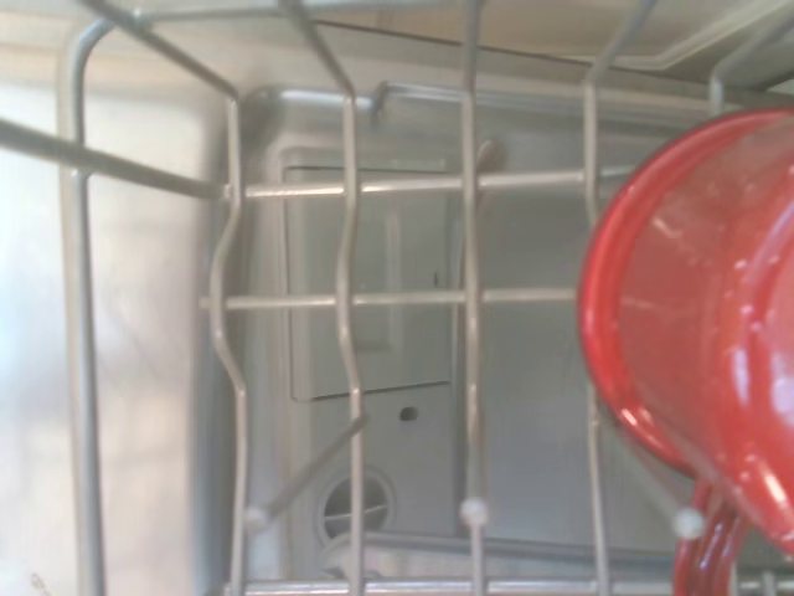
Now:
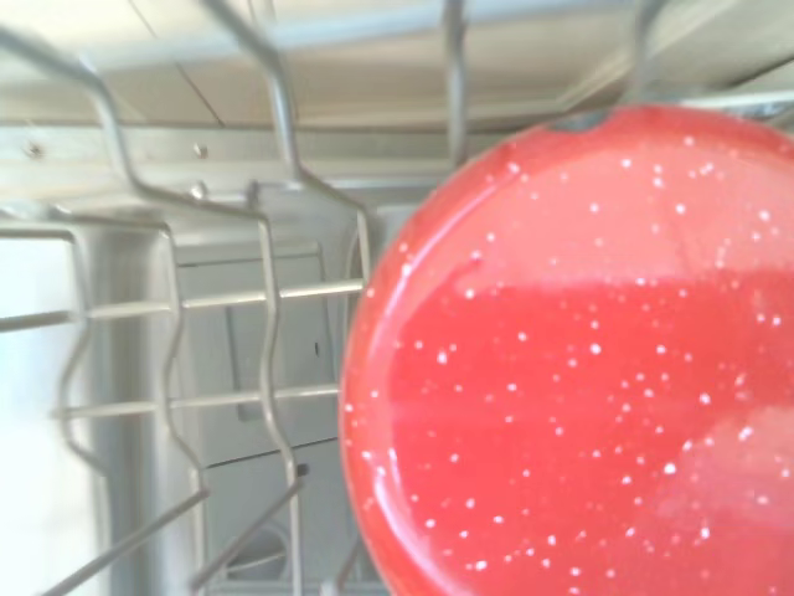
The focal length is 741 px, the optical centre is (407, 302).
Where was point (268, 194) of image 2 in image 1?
[393, 101]
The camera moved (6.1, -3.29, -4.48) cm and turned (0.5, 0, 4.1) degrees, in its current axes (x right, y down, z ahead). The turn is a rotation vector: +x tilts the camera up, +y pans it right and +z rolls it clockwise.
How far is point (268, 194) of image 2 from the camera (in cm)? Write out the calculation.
Match in image 1: (393, 101)
Lens distortion: small
Corrected for the turn = (393, 101) rotated by (-0.5, 0, -4.1) degrees = (379, 109)
Disparity in x = 379 − 268 = 111 px
Pixels from centre = 379 − 407 = -28 px
Depth = (focal length × move right − pixels from centre × move ahead) ÷ disparity = (741 × 6.1 − (-28) × (-4.48)) ÷ 111 = (4520.1 − 125.44) ÷ 111 = 4394.66 ÷ 111 = 39.6 cm
